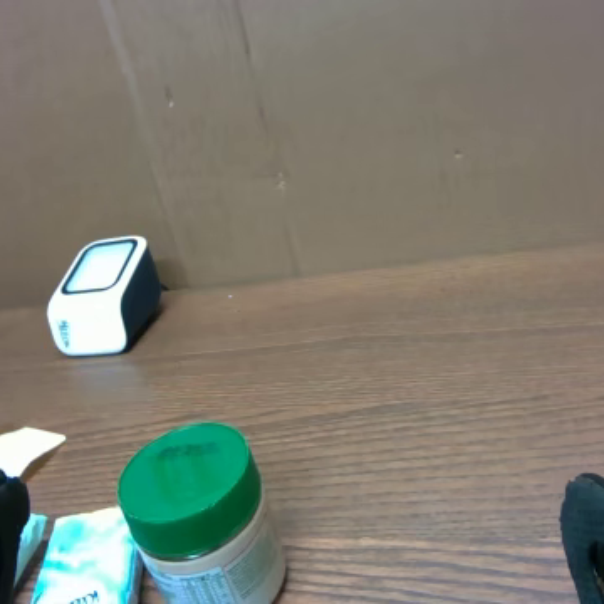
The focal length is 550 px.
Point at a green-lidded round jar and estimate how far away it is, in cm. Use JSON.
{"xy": [192, 489], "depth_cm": 24.9}
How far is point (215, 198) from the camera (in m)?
0.638
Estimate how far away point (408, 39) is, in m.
0.518
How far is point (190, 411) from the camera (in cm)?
45.0
